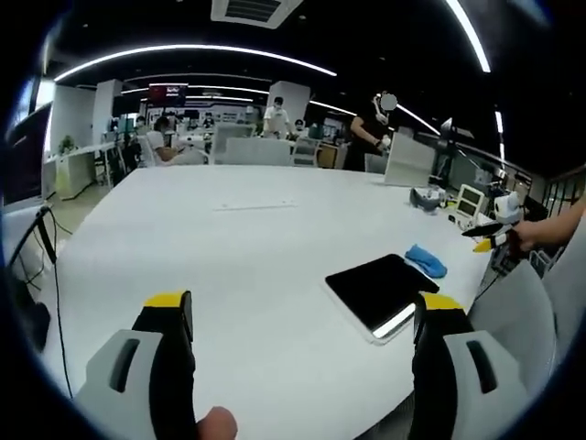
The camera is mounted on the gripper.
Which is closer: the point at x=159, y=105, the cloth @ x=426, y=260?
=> The cloth @ x=426, y=260, by the look of it.
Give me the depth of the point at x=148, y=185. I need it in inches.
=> Somewhere near 26.8 in.
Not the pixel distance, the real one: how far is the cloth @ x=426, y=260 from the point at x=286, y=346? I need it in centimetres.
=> Around 41.1 cm.
